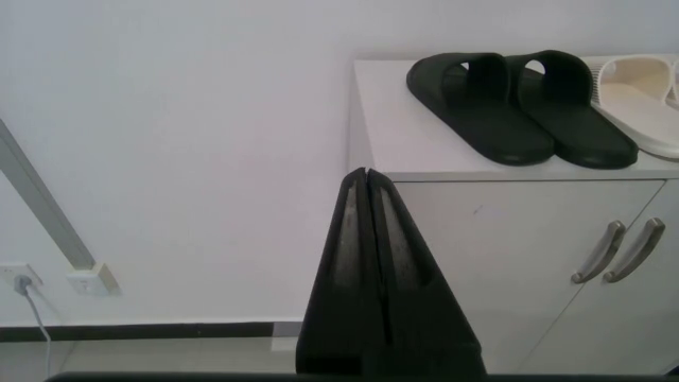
Looking at pixel (394, 48) and pixel (237, 200), what sits nearer the lens is pixel (394, 48).
The depth at pixel (124, 346) is 96.7 centimetres.
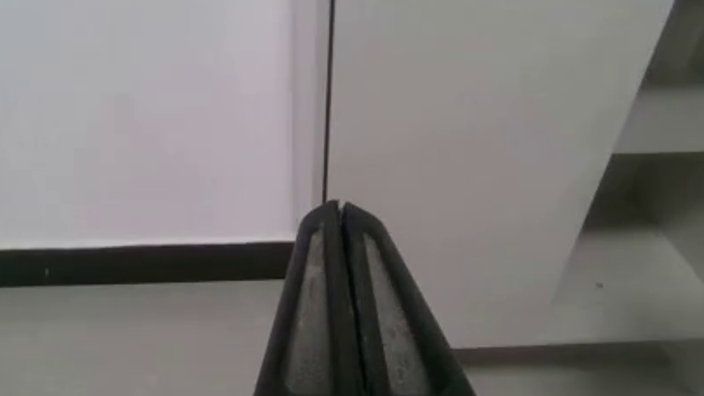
Looking at pixel (222, 269) and pixel (687, 89), what sits nearer the lens is pixel (687, 89).
The depth at pixel (72, 192) is 79.7 centimetres.
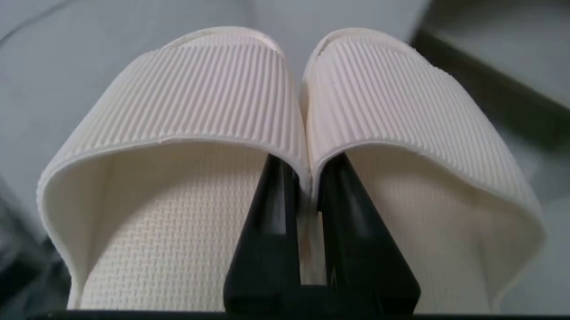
Looking at pixel (468, 26) and pixel (558, 84), what sits nearer the lens is pixel (558, 84).
The depth at pixel (79, 205) is 11.2 centimetres.
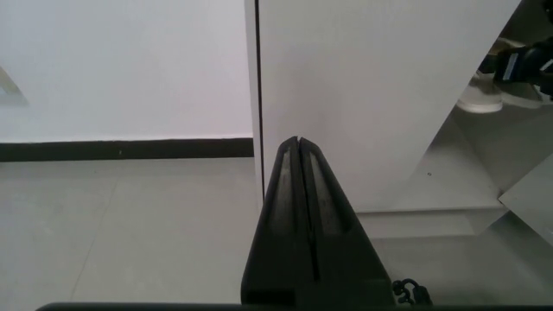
Looking at pixel (452, 126) and pixel (301, 80), what sits nearer the lens is pixel (301, 80).
The depth at pixel (17, 172) is 78.5 centimetres.
